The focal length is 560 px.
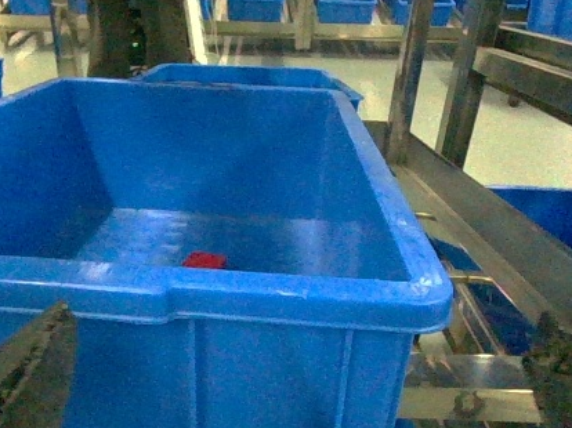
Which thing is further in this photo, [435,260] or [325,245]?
[325,245]

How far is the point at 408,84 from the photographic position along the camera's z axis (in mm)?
1033

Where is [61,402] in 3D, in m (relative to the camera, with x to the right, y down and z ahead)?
(-0.038, 0.032, 0.092)

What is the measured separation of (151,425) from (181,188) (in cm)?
46.7

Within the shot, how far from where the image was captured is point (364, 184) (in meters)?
0.377

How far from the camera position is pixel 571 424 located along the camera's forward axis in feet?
0.300

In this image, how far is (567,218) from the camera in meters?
1.301

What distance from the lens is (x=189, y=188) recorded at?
27.70 inches

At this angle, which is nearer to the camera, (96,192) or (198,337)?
(198,337)

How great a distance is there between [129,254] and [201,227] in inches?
4.01

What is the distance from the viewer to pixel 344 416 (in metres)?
0.261

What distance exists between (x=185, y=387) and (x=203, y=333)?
0.103 feet

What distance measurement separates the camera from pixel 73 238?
636mm

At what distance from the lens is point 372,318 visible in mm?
226

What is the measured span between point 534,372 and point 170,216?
630 millimetres

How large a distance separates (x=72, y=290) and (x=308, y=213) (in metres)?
0.506

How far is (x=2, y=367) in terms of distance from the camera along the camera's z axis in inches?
3.06

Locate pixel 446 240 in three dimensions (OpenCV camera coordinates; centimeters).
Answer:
(22.8, 3.8, 80.6)

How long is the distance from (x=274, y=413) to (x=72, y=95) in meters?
0.535

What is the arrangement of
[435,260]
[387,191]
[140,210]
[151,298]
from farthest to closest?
1. [140,210]
2. [387,191]
3. [435,260]
4. [151,298]

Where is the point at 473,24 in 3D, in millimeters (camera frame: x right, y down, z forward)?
(319, -325, 961)

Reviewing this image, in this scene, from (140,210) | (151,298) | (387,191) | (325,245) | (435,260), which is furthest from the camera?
(140,210)

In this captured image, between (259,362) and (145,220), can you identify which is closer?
(259,362)
